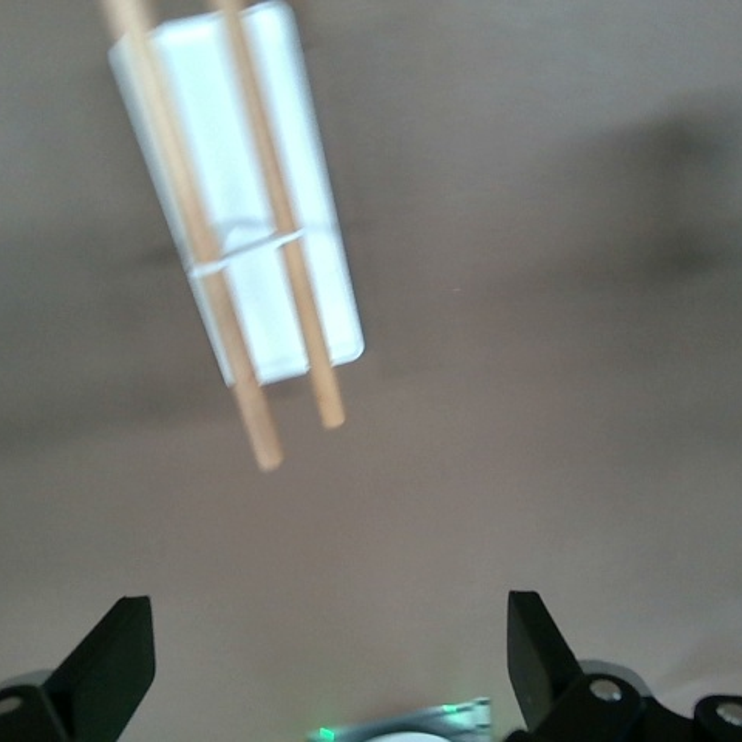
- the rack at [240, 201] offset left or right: left: 7.8 centimetres
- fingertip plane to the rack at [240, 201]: 25.2 centimetres
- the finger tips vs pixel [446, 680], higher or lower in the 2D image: higher
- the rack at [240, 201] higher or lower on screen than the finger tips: higher
